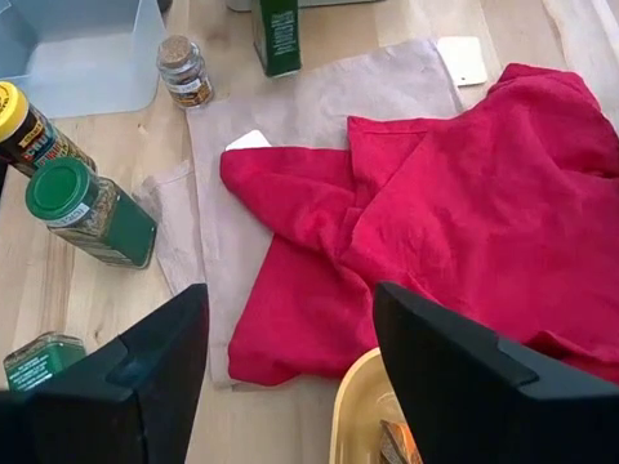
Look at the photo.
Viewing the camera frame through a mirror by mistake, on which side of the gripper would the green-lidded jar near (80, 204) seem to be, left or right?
right

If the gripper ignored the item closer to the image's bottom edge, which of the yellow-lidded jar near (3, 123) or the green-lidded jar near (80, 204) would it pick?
the yellow-lidded jar

